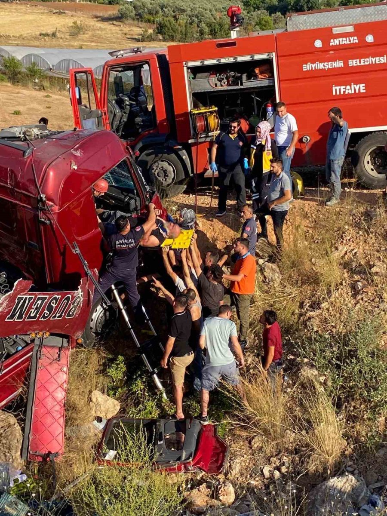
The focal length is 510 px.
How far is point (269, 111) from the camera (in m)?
8.242
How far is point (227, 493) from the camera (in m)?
4.637
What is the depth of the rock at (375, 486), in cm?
453.1
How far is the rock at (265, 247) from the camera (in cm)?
729.3
